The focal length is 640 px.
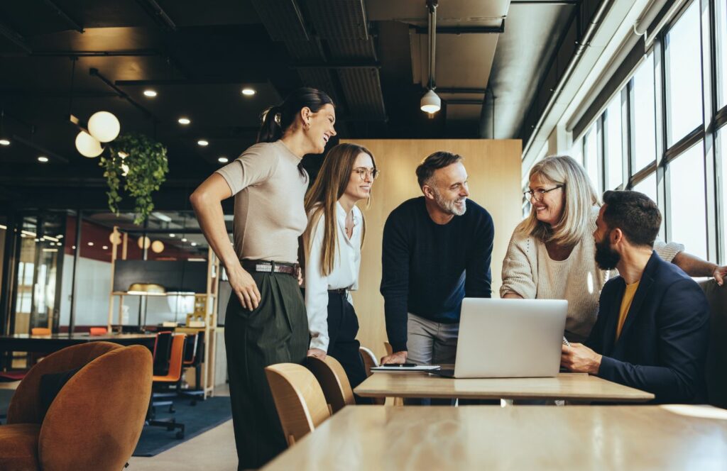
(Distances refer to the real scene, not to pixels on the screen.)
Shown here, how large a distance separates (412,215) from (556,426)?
71.3 inches

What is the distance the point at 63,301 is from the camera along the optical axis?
1208cm

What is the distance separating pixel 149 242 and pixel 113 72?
5.77m

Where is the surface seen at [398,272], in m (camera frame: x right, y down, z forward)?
(0.15, 0.16, 2.81)

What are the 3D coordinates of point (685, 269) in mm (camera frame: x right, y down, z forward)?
(1300, 136, 2602)

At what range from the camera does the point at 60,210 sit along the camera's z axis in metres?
11.9

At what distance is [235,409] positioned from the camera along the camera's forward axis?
1973 millimetres

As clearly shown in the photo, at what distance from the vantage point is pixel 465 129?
8.54 metres

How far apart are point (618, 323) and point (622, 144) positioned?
4.61 meters

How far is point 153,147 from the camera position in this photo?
7594mm

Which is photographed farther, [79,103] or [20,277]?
[20,277]

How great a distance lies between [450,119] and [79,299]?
28.8 ft

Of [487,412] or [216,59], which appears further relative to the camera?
[216,59]

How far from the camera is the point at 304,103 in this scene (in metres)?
2.29

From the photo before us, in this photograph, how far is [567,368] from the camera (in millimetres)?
2186

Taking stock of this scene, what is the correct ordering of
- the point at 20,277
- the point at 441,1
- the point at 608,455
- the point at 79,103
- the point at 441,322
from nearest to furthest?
1. the point at 608,455
2. the point at 441,322
3. the point at 441,1
4. the point at 79,103
5. the point at 20,277

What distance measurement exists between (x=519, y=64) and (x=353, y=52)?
272 cm

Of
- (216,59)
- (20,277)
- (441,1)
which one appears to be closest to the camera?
(441,1)

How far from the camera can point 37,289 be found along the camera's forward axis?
471 inches

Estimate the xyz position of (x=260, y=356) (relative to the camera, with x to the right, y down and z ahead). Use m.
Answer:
(-0.31, 0.37, 1.96)

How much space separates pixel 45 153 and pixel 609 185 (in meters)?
6.79

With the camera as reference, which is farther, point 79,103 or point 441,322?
point 79,103

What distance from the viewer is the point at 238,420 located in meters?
1.96
